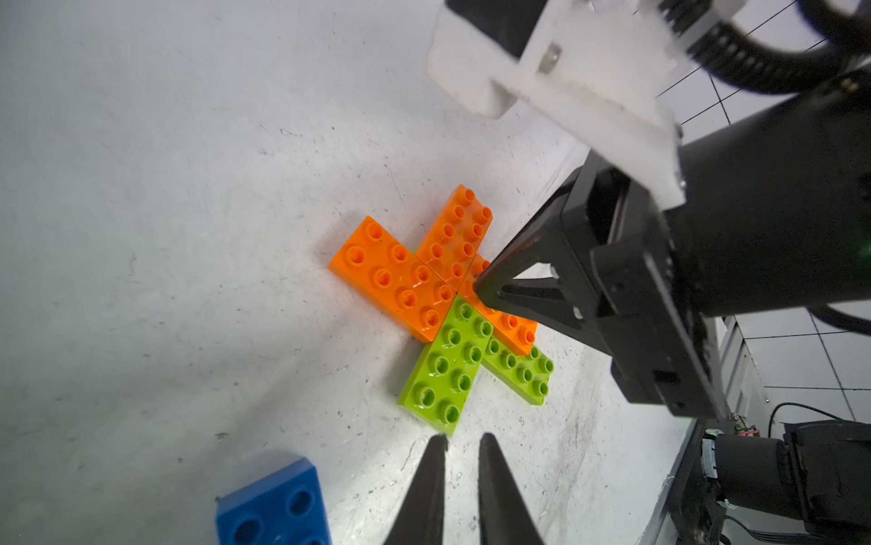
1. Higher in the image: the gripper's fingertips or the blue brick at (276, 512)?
The gripper's fingertips are higher in the image.
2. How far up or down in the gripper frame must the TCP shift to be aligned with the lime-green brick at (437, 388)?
Move the gripper 28 millimetres down.
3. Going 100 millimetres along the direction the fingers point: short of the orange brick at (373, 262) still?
no
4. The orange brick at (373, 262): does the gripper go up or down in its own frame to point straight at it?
It's up in the gripper's frame.
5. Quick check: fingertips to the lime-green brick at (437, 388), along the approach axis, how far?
48 millimetres from the fingertips.
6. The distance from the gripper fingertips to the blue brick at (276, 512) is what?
Close to 65 millimetres.
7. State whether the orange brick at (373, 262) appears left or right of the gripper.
Should be left.
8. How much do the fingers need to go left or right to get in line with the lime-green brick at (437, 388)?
Something like 4 millimetres to the left.
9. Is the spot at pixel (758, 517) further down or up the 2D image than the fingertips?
In the 2D image, the spot at pixel (758, 517) appears further down.
